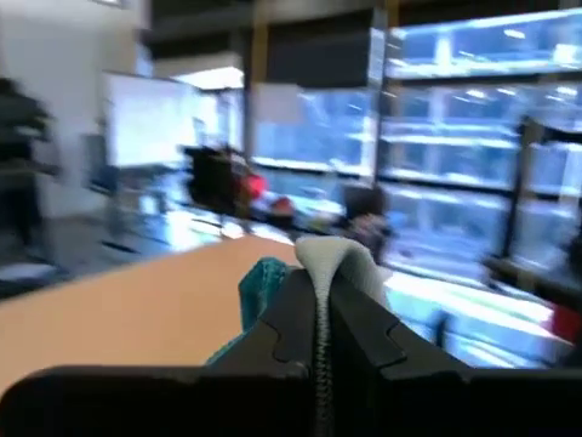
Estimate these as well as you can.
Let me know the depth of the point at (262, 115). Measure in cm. Around 358.1 cm
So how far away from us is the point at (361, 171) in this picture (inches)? Around 134.2 in
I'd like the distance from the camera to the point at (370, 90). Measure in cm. Around 322.5 cm
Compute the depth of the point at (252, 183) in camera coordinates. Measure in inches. Around 108.2 in
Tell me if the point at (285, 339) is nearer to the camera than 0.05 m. No
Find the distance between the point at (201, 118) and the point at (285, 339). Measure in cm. Around 351.7 cm
